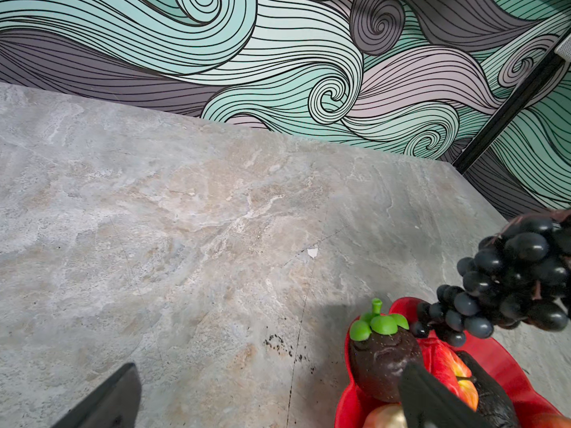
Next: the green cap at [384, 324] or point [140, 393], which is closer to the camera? point [140, 393]
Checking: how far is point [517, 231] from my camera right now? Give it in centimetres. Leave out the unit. 22.1
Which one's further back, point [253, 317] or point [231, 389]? point [253, 317]
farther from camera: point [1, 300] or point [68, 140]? point [68, 140]
